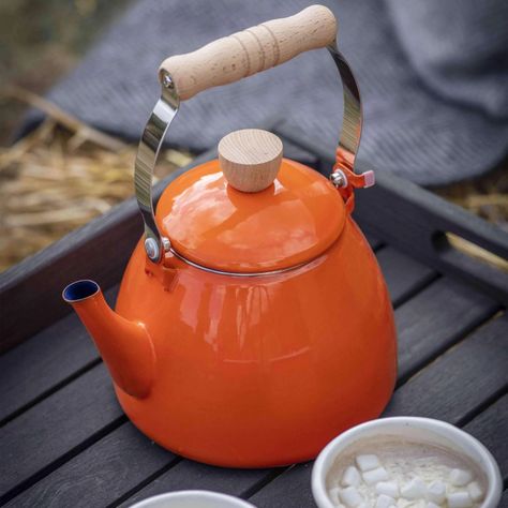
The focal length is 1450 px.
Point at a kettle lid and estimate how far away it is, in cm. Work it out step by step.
Position in the image: (251, 208)
Edge pixels: (157, 212), (343, 208)
Apparent span = sqrt((343 - 157)^2 + (212 - 208)^2) = 186 px
Actual span: about 10.5 cm
Distance = focal length * actual span / apparent span = 1450 * 10.5 / 186 = 81.9 cm
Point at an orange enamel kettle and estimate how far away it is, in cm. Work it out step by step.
Position in the image: (247, 282)
Edge pixels: (240, 465), (259, 25)
Apparent span = sqrt((259 - 240)^2 + (465 - 25)^2) = 440 px
Actual span: about 25.0 cm
Distance = focal length * actual span / apparent span = 1450 * 25.0 / 440 = 82.4 cm
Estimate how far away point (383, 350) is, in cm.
85.8
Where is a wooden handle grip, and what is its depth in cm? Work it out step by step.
Position in the image: (249, 50)
Edge pixels: (161, 78), (334, 20)
Apparent span = sqrt((334 - 161)^2 + (78 - 20)^2) = 182 px
Actual span: about 9.9 cm
Distance = focal length * actual span / apparent span = 1450 * 9.9 / 182 = 78.9 cm
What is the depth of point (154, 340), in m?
0.832
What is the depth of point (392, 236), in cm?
102.9
